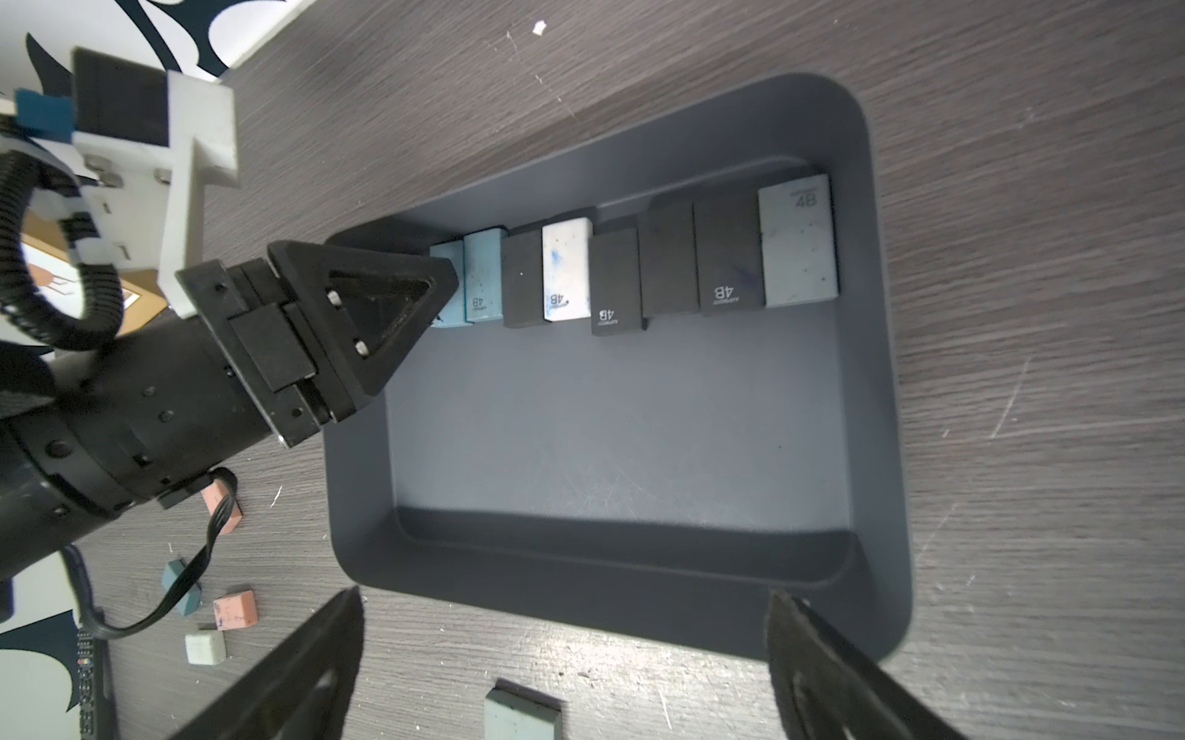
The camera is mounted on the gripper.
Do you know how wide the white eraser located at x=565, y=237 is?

About 0.9 inches, judging by the image.

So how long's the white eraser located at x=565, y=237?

It comes to about 1.8 inches.

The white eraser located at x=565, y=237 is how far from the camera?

8.1 inches.

